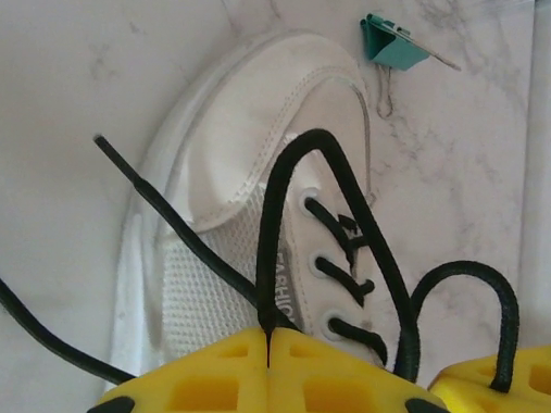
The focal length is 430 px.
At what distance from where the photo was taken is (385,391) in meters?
0.066

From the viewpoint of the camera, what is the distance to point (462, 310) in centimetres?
40.4

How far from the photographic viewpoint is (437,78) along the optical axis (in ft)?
1.156

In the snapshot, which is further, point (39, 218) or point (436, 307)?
point (436, 307)

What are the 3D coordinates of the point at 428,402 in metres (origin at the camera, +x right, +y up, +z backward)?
(0.023, -0.029, -0.063)

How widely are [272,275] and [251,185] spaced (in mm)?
36

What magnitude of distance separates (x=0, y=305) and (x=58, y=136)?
2.06 inches

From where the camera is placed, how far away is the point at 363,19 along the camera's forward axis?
0.264 m

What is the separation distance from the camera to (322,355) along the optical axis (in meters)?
0.077

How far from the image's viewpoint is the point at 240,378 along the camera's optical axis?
70 mm

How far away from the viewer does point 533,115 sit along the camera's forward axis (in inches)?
25.43

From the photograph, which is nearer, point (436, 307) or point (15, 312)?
point (15, 312)

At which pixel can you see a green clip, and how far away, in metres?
(393, 41), 0.256 metres

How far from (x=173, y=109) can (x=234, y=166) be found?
0.146ft

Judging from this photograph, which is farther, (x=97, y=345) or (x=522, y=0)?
(x=522, y=0)

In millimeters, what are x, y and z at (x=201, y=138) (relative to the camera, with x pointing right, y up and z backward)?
(-23, 21, -132)

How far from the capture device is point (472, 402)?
0.363 ft

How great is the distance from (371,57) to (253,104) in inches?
5.96
